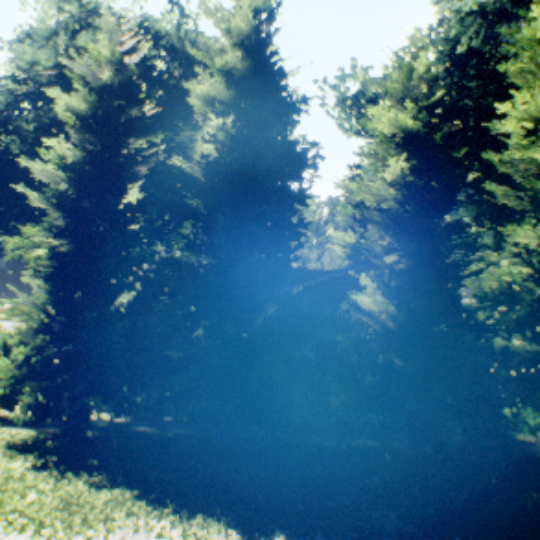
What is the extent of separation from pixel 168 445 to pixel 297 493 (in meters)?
4.87

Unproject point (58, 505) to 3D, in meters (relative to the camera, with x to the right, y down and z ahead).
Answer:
(-3.92, 4.26, 11.75)

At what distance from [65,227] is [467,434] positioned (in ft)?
47.7

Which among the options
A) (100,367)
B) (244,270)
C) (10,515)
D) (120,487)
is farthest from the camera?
(100,367)

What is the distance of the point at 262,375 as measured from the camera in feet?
53.2

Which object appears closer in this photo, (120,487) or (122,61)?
(120,487)

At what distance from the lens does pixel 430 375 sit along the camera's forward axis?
16.4 meters

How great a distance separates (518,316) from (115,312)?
11926 mm

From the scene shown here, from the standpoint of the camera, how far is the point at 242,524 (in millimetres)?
11344

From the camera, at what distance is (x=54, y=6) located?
99.9 feet

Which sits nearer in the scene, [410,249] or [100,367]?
[410,249]

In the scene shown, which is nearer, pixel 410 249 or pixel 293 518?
pixel 293 518

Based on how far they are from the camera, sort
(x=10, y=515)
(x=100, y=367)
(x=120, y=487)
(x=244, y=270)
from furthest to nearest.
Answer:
(x=100, y=367) → (x=244, y=270) → (x=120, y=487) → (x=10, y=515)

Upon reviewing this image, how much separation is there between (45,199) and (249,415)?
330 inches

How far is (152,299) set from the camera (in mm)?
16653

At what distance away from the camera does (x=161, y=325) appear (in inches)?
629

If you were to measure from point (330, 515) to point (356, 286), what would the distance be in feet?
49.3

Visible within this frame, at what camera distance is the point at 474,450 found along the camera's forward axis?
17857mm

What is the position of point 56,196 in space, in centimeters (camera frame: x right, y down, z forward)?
(-609, -220, 1681)

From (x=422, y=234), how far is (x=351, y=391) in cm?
499

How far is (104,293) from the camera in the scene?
16.9m

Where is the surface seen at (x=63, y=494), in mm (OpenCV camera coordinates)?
(-4088, 4350, 12554)

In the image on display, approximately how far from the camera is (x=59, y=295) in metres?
16.4
